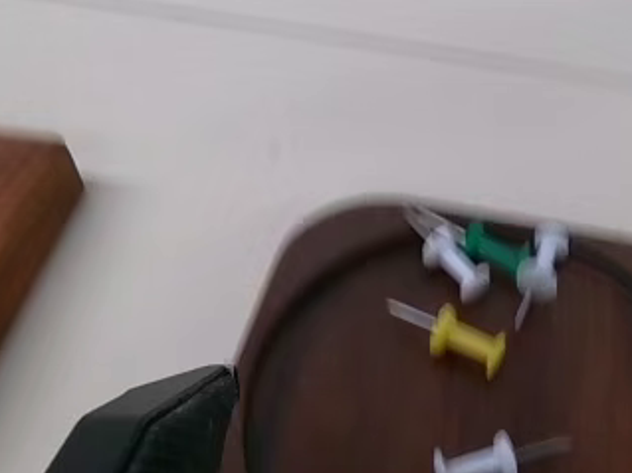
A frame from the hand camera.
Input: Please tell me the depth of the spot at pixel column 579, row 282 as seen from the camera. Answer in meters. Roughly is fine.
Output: 0.16
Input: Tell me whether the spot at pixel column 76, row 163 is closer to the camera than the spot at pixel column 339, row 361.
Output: No
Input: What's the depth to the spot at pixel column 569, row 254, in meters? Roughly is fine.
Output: 0.17
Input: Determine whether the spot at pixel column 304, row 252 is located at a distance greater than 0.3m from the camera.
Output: No
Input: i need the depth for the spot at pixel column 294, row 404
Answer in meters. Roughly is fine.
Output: 0.15
